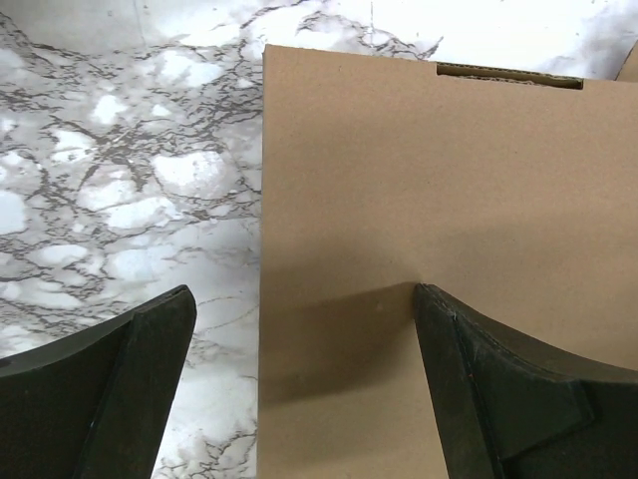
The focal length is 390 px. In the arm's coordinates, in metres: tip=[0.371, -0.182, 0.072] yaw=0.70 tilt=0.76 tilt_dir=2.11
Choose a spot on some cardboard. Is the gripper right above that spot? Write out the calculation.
Cardboard: pixel (481, 184)
Spot straight below the gripper: (303, 293)
Gap right in the picture ~ 0.070 m
Gap up in the picture ~ 0.040 m
Picture right, in the arm's axes = (cos(yaw), sin(yaw)) = (cos(0.70), sin(0.70)) = (0.765, 0.644)
Picture up, in the arm's axes = (-sin(yaw), cos(yaw)) = (-0.644, 0.765)
Move = gap right * picture right + gap up * picture up = 0.070 * (0.765, 0.644) + 0.040 * (-0.644, 0.765) = (0.028, 0.076) m
Target = tip + move = (0.371, -0.182) + (0.028, 0.076) = (0.399, -0.106) m
Distance to move = sqrt(0.028**2 + 0.076**2) = 0.081 m
Lined up (within 0.02 m)? 0.081 >= 0.02, so no
